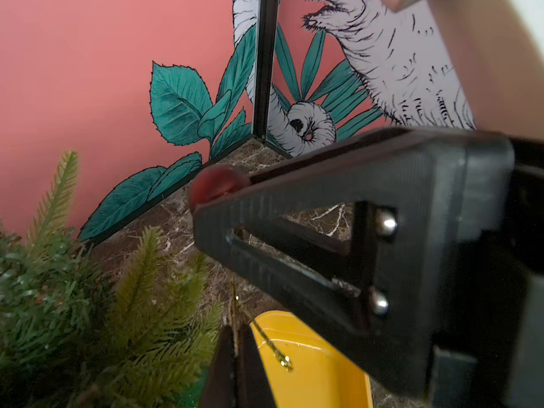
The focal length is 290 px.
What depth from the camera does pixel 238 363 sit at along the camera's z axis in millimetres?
79

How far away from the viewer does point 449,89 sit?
0.52 m

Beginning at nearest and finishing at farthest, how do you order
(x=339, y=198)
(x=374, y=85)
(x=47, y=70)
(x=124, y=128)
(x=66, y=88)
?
(x=339, y=198), (x=47, y=70), (x=66, y=88), (x=124, y=128), (x=374, y=85)

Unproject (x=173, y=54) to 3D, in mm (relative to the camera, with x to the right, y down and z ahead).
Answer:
(-189, -268, 510)

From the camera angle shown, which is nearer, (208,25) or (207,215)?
(207,215)

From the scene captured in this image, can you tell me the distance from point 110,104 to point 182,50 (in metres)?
0.17

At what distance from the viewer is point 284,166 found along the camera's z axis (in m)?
0.12

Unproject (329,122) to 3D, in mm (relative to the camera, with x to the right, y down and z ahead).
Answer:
(135, -188, 710)

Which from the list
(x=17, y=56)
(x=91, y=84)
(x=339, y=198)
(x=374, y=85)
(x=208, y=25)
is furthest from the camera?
(x=374, y=85)

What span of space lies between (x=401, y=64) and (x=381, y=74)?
4.0cm

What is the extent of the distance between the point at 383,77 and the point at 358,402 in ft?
1.67

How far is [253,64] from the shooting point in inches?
27.32

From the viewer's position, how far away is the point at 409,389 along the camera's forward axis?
8.1 centimetres

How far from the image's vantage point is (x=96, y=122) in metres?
0.45

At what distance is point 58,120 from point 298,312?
485mm

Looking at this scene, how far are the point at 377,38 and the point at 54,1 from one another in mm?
528

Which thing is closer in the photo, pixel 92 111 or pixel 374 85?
pixel 92 111

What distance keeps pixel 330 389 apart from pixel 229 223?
44.0cm

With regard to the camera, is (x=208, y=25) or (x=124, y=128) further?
(x=208, y=25)

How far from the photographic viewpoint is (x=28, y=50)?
1.094 ft

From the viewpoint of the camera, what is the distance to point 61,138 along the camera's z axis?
0.42m

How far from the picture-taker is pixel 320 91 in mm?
678

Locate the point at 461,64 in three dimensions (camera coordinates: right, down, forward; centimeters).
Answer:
(5.8, -4.1, 9.4)
